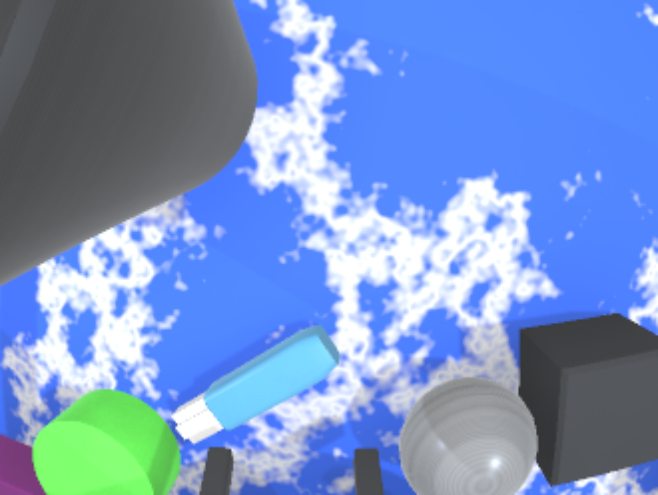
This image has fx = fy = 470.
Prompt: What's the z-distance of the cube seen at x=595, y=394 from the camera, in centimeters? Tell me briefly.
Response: Roughly 10.2 cm from the viewpoint.

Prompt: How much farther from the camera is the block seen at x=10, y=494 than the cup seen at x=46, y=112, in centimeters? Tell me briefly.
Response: 10.0 cm, approximately.

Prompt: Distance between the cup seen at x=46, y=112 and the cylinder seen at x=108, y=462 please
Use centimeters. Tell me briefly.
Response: Straight line: 13.1 cm.

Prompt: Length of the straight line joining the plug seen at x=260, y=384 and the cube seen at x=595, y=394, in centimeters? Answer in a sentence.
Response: I'd say 9.1 cm.

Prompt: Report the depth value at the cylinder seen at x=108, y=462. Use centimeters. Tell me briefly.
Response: Looks like 12.4 cm.

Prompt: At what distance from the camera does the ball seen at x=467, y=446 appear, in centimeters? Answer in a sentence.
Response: The camera is 10.5 cm from the ball seen at x=467, y=446.

